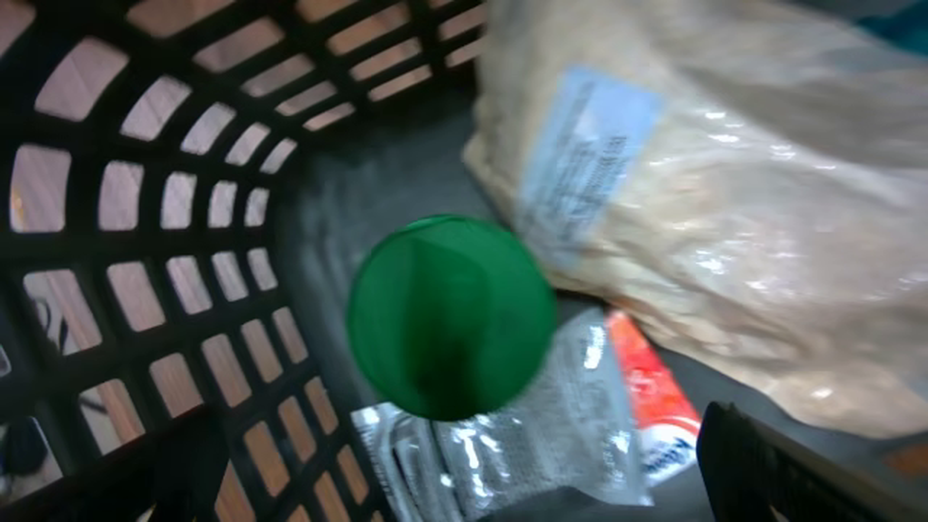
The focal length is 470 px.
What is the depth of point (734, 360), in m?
0.205
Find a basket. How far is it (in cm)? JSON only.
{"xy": [179, 102], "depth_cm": 14.1}
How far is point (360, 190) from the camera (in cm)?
23.2
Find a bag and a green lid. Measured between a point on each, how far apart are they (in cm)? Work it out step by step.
Bag: pixel (698, 151), depth: about 14.8 cm
Green lid: pixel (453, 321), depth: about 14.6 cm
Offset across the image: about 9.4 cm
Depth offset = 14.8 - 14.6 = 0.2 cm
Straight-line distance = sqrt(offset across the image^2 + depth offset^2) = sqrt(9.4^2 + 0.2^2) = 9.4 cm
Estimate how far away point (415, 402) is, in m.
0.148
